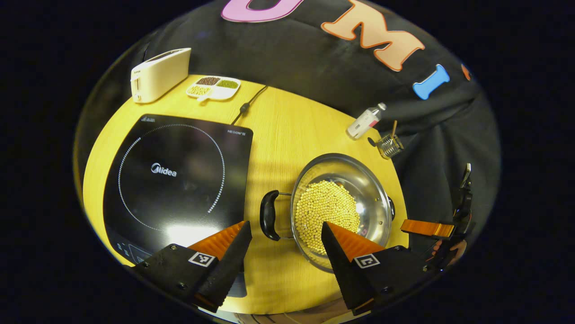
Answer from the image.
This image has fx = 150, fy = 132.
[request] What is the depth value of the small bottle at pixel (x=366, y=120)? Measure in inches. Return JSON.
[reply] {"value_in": 15.3}
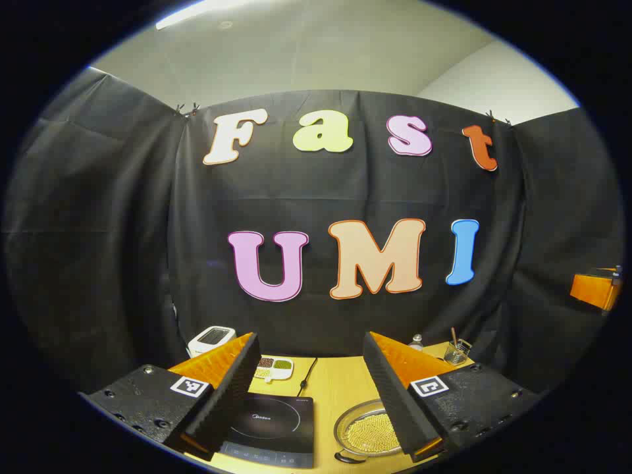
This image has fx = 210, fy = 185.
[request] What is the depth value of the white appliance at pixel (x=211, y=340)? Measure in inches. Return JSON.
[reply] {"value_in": 24.1}
